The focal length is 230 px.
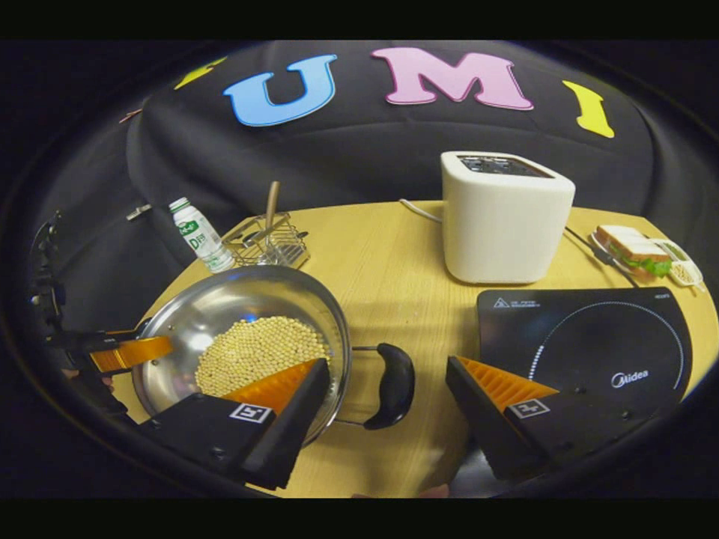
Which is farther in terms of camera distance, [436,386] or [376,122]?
[376,122]

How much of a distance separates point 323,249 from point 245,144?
1.530 ft

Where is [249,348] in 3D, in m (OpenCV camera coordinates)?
(-0.115, 0.087, 0.197)

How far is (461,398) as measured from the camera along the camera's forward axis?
96 mm

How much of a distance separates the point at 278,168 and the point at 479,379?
2.137 feet

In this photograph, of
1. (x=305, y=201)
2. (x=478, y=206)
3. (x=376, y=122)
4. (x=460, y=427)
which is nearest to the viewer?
(x=460, y=427)

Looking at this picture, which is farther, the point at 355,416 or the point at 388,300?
the point at 388,300

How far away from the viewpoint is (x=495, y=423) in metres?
0.06

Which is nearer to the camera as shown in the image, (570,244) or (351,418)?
(351,418)

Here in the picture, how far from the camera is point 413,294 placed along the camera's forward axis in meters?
0.26

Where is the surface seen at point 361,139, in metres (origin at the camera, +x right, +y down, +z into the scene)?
(-0.006, -0.348, 0.443)

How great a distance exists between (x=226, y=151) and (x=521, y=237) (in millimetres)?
742

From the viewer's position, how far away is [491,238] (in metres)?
0.18

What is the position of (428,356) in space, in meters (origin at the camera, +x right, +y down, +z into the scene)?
(0.063, 0.092, 0.191)

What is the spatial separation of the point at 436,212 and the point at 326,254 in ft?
0.75

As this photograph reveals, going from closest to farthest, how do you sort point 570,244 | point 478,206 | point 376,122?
point 478,206
point 570,244
point 376,122

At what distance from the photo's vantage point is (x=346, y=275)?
316 mm

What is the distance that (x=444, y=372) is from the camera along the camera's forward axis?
0.17 meters

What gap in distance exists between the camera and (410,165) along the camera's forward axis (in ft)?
1.58

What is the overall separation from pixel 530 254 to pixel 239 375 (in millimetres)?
323

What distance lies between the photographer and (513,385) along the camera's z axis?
77mm

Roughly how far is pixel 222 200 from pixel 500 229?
79.7 cm

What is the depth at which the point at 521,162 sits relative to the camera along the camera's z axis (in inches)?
7.72
